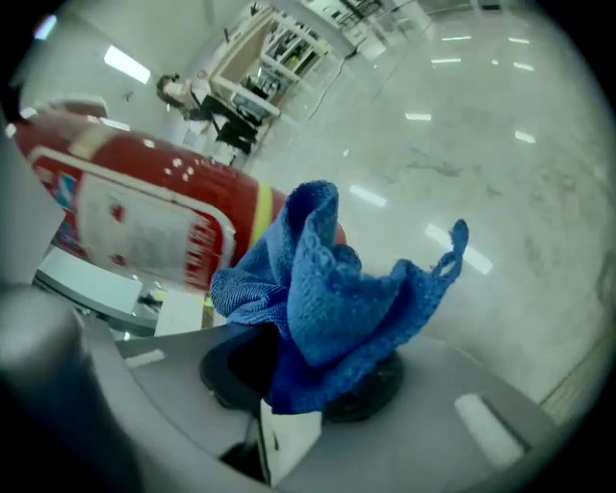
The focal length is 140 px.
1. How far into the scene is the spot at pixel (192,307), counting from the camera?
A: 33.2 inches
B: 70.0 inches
A: 33.2 inches
